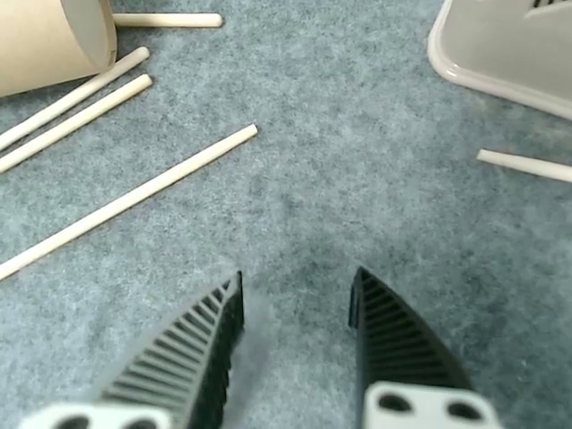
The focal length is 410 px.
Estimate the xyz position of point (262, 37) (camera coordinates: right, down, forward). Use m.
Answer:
(-0.006, -0.074, 0.175)

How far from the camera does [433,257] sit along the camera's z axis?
0.155m

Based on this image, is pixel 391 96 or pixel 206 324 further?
pixel 391 96

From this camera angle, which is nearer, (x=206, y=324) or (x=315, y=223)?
(x=206, y=324)

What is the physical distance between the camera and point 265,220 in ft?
0.534

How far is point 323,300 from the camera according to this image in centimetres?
15.7

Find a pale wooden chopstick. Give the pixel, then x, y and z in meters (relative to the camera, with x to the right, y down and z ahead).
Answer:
(135,201), at (-0.057, -0.004, 0.165)

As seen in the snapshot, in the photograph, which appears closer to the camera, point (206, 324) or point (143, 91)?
point (206, 324)

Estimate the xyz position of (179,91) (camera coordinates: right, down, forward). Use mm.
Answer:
(-42, -51, 174)

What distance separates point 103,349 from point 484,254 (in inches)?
5.99

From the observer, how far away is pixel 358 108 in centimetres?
16.7

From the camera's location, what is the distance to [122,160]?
171 millimetres

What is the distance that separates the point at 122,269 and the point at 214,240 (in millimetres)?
39

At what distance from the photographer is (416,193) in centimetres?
15.9

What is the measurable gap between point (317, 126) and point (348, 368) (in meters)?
0.095

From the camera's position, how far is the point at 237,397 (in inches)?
6.07

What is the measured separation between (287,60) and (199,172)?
2.37 inches

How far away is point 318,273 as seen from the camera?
0.158 metres
